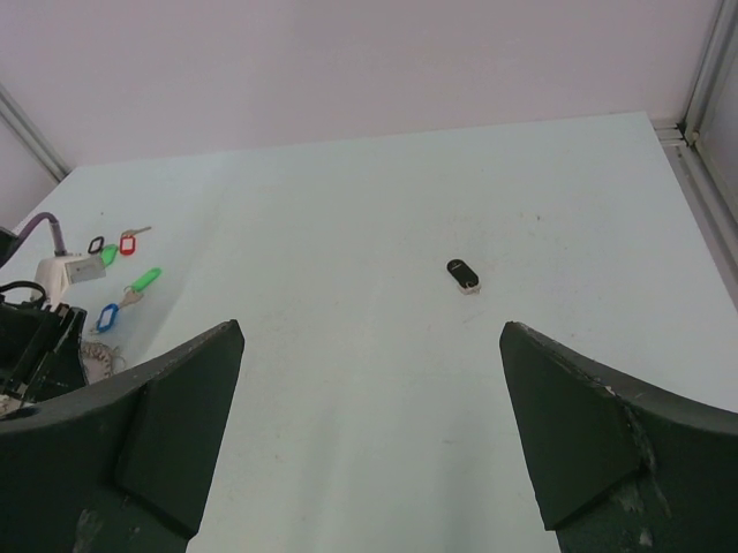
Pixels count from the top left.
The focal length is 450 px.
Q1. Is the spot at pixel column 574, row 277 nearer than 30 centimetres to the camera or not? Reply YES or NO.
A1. NO

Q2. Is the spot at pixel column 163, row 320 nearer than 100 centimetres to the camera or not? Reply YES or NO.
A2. YES

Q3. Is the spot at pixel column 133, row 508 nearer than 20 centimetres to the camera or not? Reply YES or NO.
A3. YES

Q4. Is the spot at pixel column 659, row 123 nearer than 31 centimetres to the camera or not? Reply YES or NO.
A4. NO

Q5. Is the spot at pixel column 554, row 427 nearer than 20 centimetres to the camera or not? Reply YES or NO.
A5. YES

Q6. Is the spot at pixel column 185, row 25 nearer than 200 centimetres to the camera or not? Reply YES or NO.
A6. YES

